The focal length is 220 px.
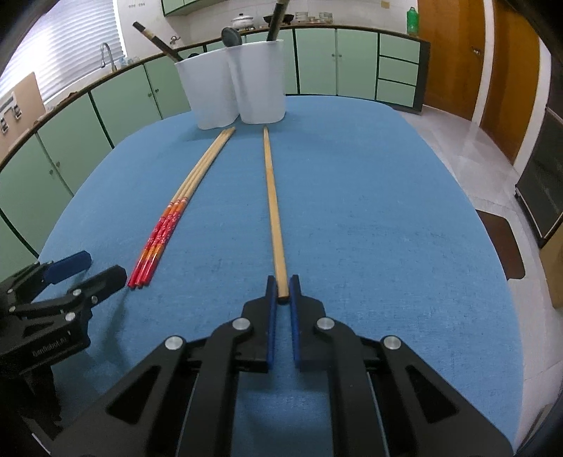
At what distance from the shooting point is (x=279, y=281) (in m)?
0.127

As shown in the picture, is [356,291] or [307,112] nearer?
[356,291]

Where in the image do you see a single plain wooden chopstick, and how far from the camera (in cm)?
[272,203], 17.1 cm

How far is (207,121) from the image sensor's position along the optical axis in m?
0.287

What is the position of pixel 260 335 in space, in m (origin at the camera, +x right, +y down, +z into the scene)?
(-0.008, 0.038, 0.072)

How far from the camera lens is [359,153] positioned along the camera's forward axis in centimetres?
21.8

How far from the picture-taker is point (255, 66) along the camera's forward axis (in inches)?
8.36

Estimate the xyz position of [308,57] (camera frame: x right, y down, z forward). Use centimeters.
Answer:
(22.7, -153.3, 144.6)

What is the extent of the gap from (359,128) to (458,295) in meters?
0.240

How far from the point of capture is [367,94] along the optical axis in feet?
5.163

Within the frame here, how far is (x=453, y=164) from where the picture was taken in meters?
1.020

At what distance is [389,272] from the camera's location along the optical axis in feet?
0.421

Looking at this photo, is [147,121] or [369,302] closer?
[369,302]

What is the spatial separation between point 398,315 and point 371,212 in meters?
0.085

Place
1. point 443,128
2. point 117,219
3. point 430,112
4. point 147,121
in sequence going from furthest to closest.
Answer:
point 430,112
point 443,128
point 147,121
point 117,219

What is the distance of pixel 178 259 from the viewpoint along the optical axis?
0.492 ft

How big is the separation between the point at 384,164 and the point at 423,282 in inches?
5.31

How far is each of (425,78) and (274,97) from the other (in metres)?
1.948
